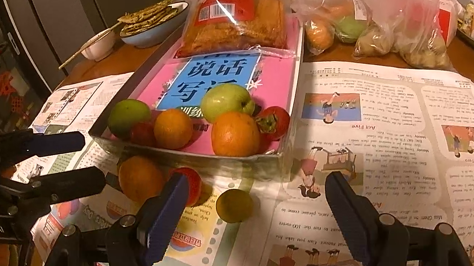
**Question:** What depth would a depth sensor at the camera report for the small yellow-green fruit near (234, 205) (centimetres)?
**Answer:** about 14.6 centimetres

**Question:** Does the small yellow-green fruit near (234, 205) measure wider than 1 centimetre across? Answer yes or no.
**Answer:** yes

